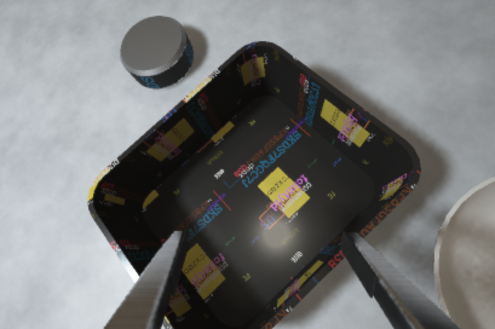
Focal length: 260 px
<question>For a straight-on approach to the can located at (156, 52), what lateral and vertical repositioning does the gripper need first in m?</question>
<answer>left 0.106, then up 0.102</answer>
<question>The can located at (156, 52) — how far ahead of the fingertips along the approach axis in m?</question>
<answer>0.220</answer>
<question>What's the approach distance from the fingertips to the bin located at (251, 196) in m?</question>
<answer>0.136</answer>
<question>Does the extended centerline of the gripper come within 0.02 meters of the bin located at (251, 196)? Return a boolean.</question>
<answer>False</answer>
